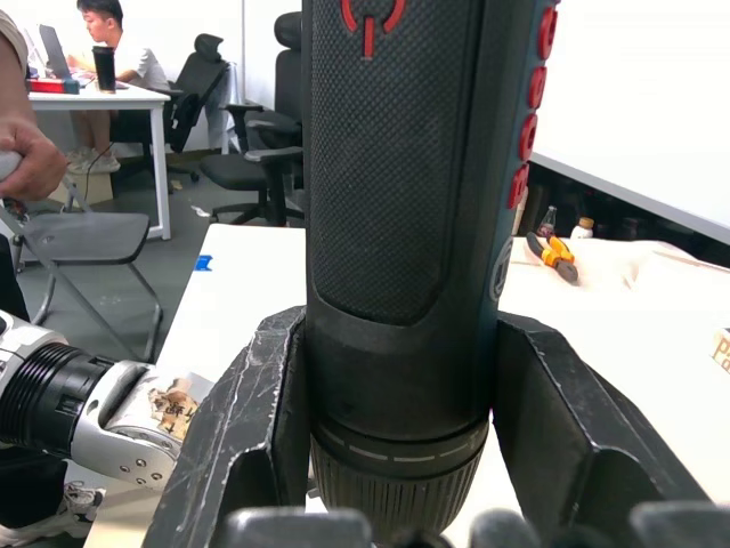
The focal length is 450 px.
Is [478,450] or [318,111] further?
[478,450]

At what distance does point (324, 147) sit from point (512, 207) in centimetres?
3.0

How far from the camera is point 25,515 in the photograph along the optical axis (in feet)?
2.841

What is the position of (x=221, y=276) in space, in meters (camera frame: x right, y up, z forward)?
(-0.173, -0.008, 0.523)

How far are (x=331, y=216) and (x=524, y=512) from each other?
57 mm

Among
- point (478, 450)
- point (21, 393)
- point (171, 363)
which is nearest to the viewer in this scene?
point (478, 450)

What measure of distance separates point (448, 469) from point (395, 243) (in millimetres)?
45

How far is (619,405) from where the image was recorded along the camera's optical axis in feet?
0.203

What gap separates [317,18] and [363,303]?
41mm

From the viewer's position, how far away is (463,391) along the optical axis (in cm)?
7.7

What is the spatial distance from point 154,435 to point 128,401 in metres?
0.027

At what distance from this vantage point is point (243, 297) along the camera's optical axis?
1.619ft

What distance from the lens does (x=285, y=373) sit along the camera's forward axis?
0.068 m

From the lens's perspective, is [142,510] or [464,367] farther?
[142,510]

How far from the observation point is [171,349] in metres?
0.397

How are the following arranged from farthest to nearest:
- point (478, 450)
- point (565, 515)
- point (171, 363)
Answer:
point (171, 363) → point (478, 450) → point (565, 515)

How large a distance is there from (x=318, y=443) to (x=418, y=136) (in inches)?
2.38

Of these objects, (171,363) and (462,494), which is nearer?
(462,494)

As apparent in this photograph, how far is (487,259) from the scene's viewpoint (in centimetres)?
6.9

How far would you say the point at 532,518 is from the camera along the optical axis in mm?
70

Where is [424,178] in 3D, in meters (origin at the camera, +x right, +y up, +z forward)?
(0.007, 0.012, 0.062)

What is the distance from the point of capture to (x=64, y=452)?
0.233 meters

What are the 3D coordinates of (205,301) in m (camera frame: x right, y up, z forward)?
(-0.173, -0.034, 0.473)
